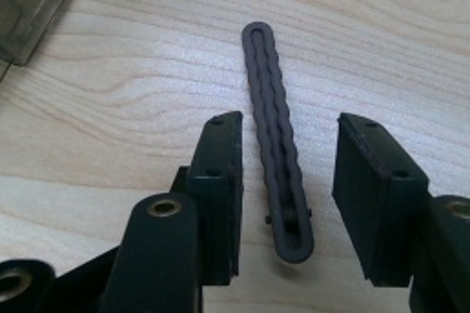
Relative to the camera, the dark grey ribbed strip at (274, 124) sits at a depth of 12.3 centimeters.
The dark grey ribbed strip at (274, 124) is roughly 1.1 centimeters across.
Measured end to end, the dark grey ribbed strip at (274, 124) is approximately 8.1 centimeters.
